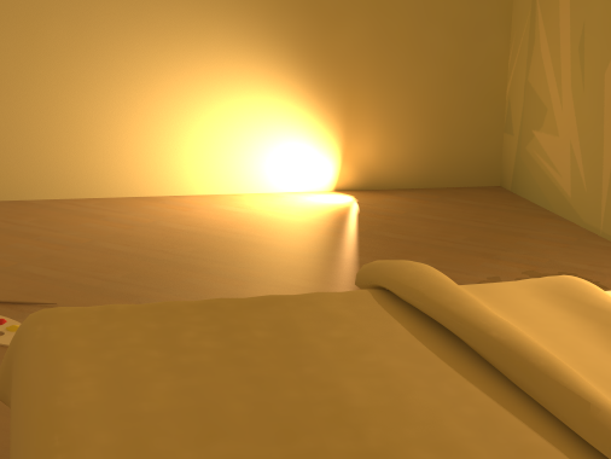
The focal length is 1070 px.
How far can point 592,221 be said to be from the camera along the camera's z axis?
4538mm

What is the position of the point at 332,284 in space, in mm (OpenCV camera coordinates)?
(96, 191, 3732)

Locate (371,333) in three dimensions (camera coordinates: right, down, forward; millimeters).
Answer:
(124, 196, 2008)

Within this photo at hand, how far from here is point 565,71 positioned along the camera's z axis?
4.71 meters

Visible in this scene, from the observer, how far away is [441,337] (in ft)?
6.57

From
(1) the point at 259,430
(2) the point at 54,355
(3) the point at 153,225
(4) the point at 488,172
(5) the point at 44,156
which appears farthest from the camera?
(4) the point at 488,172

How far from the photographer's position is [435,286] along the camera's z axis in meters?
2.09

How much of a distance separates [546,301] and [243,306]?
63 centimetres

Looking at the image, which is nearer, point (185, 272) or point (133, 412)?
point (133, 412)

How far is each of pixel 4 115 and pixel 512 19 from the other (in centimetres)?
242

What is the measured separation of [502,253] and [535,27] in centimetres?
135

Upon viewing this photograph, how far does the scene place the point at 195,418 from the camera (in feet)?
5.37

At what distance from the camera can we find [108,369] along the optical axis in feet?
5.98

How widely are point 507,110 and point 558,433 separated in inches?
152

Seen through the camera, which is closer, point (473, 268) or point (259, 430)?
point (259, 430)

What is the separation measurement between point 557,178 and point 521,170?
378mm

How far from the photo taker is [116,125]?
487 centimetres

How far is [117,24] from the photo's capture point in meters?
4.77

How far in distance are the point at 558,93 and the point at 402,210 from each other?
883 mm

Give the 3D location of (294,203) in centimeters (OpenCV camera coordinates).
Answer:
(-5, -12, 492)

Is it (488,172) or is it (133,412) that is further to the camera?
(488,172)

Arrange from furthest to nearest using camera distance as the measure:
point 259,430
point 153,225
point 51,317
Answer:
1. point 153,225
2. point 51,317
3. point 259,430

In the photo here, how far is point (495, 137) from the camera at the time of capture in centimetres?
536
